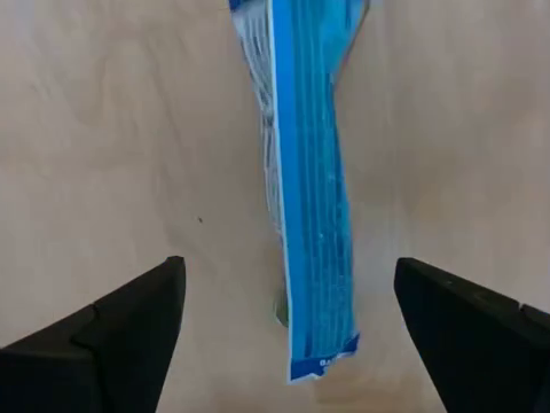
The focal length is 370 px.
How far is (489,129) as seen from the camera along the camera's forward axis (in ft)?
0.421

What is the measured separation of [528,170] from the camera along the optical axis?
13.1cm

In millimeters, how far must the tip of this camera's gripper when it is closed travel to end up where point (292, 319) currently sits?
15

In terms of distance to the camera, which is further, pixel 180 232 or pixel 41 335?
pixel 180 232

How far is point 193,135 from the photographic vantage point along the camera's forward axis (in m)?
0.137

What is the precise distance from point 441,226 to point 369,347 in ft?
0.193

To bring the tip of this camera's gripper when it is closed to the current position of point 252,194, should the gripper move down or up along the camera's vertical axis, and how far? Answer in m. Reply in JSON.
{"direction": "up", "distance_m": 0.024}

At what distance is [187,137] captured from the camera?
0.138 m

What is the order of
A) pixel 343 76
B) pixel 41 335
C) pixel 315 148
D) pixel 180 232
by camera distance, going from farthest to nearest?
pixel 180 232 > pixel 343 76 > pixel 315 148 > pixel 41 335

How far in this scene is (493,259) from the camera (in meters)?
0.142

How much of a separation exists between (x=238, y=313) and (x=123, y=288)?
0.280 feet

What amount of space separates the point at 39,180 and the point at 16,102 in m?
0.031

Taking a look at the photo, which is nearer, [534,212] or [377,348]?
[534,212]

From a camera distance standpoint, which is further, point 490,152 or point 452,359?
point 490,152

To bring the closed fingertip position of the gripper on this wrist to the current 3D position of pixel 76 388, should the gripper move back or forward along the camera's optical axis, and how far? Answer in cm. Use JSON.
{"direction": "back", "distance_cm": 5.9}

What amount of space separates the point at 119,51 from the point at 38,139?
0.050 metres

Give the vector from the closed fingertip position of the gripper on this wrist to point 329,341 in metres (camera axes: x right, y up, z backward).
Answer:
(0.013, -0.025, -0.014)

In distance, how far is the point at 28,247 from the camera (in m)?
0.157

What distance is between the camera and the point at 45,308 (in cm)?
16.6

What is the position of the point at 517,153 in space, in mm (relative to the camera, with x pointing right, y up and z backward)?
(83, 18, -130)

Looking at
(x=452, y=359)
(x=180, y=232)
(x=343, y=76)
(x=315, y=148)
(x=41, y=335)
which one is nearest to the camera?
(x=41, y=335)

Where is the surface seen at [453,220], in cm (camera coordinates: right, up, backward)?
(6.5, -0.5, -13.9)

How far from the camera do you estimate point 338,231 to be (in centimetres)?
11.2

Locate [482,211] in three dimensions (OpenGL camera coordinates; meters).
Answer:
(0.075, -0.002, -0.137)

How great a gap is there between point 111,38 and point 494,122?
5.35 inches

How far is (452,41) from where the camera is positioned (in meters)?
0.122

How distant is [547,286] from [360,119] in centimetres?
9.5
